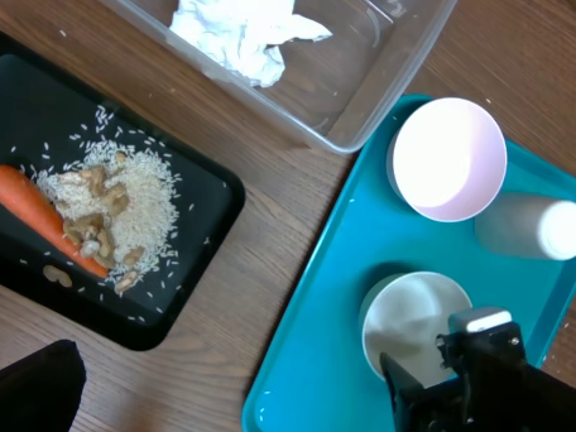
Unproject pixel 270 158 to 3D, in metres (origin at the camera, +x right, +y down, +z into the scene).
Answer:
(-0.018, -0.058, 0.417)

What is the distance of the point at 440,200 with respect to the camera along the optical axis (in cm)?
43.7

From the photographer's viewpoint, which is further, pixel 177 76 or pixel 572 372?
pixel 572 372

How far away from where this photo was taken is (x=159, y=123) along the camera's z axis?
0.40m

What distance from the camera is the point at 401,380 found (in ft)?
1.14

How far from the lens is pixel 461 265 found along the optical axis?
464 mm

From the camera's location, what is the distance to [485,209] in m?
0.46

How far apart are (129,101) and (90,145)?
0.06 meters

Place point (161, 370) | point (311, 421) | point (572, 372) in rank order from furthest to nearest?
1. point (572, 372)
2. point (311, 421)
3. point (161, 370)

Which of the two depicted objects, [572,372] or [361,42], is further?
[572,372]

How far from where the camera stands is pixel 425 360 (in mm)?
448

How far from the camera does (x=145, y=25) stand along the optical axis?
1.062 feet

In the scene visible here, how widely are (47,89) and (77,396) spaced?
364 millimetres

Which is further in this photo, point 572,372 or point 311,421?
point 572,372

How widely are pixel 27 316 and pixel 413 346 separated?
1.304 feet

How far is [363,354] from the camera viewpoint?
44.9cm

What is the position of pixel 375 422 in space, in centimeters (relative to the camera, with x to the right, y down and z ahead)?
(9.8, 23.2, 45.9)

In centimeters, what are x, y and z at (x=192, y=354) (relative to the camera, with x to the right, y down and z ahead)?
(-9.8, 14.2, 41.7)

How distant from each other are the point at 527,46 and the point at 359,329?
1.205 ft

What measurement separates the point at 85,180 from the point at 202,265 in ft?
0.45

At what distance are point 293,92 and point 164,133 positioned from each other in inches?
5.28

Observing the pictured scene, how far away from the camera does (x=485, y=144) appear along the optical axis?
0.42 meters

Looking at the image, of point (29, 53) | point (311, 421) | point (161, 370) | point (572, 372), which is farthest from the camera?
point (572, 372)
